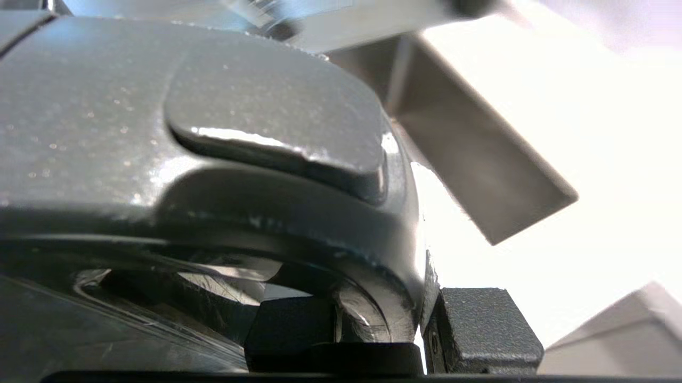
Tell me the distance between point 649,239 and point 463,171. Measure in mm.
249mm or so.
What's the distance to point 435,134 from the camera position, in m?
Around 0.591m.
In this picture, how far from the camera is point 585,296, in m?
0.380m or so.
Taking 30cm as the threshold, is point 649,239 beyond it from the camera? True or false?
True.
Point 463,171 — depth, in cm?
Roughly 56.5cm from the viewpoint.
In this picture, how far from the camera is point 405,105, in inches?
About 24.6in from the camera.
